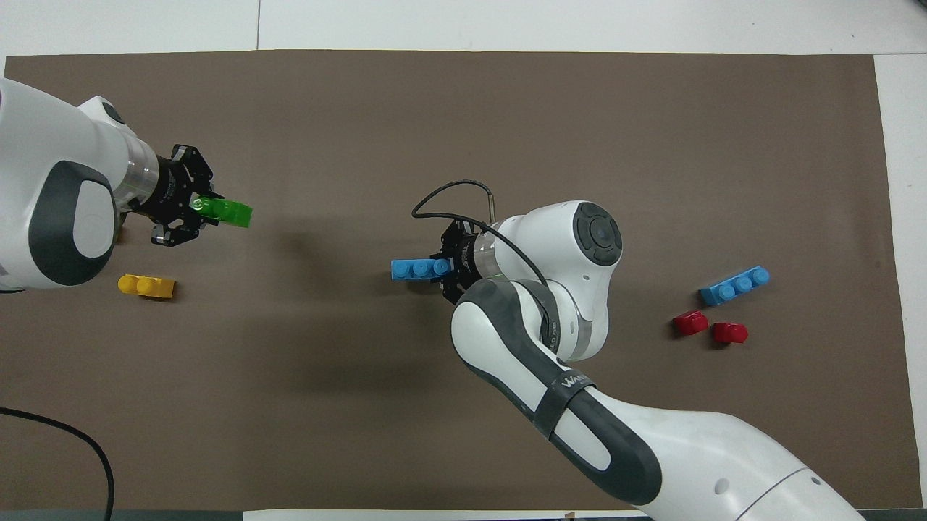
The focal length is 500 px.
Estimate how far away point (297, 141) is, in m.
0.884
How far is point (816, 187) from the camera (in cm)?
87.5
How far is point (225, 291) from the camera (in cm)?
84.7
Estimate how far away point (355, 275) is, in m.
0.853
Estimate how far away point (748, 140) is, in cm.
88.2
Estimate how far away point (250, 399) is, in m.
0.823
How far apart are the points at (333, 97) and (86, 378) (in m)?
0.639
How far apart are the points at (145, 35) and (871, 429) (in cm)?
144.4
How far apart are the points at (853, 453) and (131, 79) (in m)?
1.399
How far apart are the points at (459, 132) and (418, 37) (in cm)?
19.4
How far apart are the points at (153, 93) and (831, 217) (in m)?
1.221
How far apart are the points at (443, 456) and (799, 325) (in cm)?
64.3
